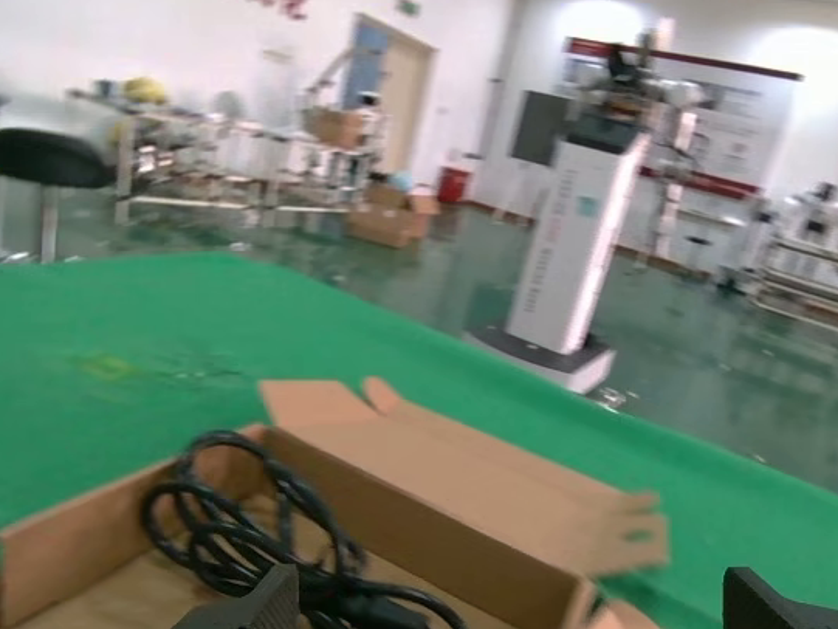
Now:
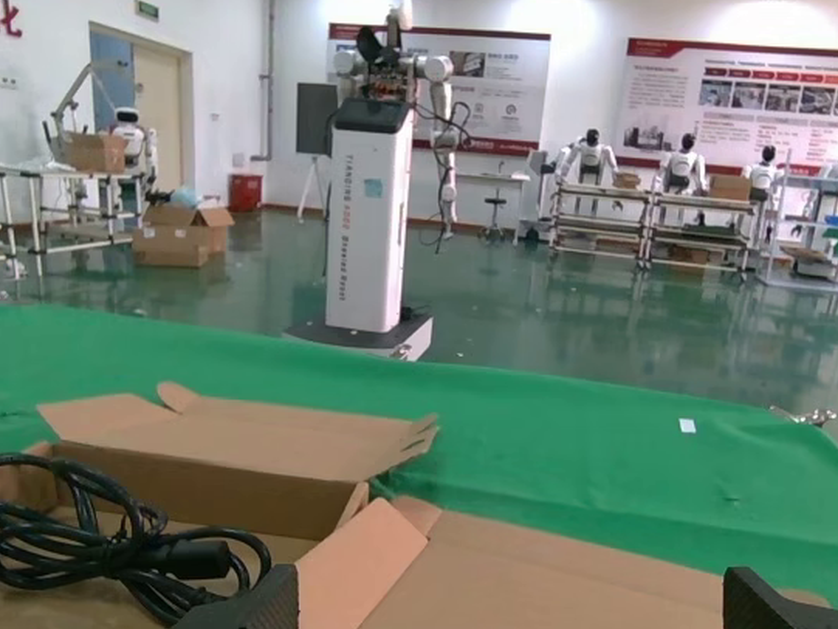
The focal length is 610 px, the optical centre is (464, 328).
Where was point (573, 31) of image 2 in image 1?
[832, 75]
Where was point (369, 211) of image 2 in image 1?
[577, 229]
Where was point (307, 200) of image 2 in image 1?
[510, 204]
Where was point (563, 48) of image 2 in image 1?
[814, 91]
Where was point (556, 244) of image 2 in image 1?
[757, 299]
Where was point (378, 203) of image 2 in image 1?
[588, 223]
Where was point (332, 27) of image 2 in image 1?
[571, 41]
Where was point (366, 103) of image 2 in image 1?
[598, 119]
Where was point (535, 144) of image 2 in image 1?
[756, 189]
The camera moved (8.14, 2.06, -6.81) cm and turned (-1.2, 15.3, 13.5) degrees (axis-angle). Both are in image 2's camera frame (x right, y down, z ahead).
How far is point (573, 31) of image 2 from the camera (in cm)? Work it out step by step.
In image 1: (832, 75)
Lens distortion: small
Corrected for the turn = (832, 75) rotated by (1.2, -15.3, -13.5) degrees = (579, 32)
Parallax in x = 579 - 573 = 6 px, too small to triangulate
Depth by eye ~ 615.2 cm
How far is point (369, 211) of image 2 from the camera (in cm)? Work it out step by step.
In image 1: (577, 229)
Lens distortion: small
Corrected for the turn = (577, 229) rotated by (1.2, -15.3, -13.5) degrees = (387, 212)
Parallax in x = 387 - 369 = 18 px
Pixels from centre = 387 - 464 = -77 px
Depth = (focal length * move right - pixels from centre * move ahead) / parallax = (610 * 8.14 - (-77) * (-6.81)) / 18 = (4965.4 - 524.37) / 18 = 4441.03 / 18 = 246.7 cm
